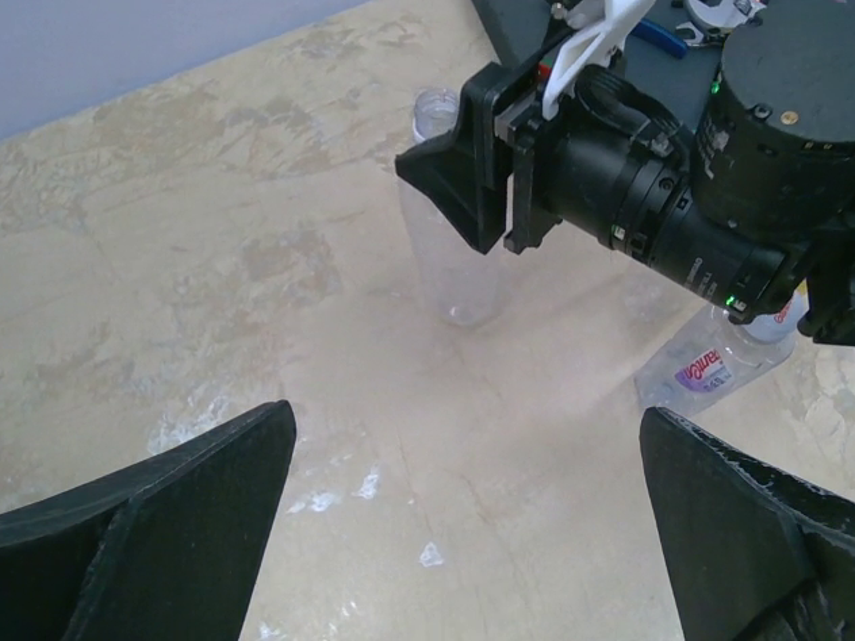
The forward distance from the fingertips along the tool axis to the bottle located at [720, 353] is 143 mm.
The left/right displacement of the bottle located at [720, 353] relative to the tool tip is 146 mm to the right.
